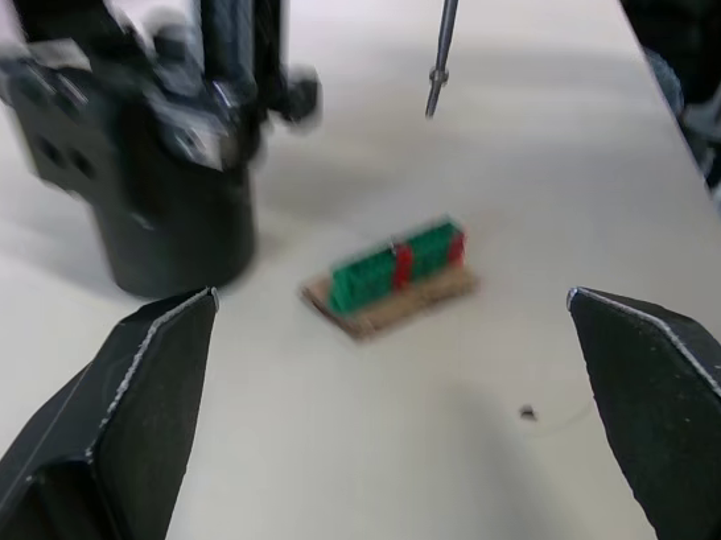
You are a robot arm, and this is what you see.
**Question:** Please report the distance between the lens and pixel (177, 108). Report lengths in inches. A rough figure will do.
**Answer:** Around 5 in.

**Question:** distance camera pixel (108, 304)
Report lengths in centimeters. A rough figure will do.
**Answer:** Roughly 16 cm.

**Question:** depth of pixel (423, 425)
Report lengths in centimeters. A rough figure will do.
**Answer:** Roughly 13 cm.

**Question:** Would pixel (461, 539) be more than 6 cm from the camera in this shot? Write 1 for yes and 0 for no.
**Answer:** 1

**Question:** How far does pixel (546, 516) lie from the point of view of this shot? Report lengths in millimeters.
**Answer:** It's roughly 107 mm from the lens.

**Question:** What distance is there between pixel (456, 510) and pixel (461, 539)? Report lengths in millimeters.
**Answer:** approx 6 mm

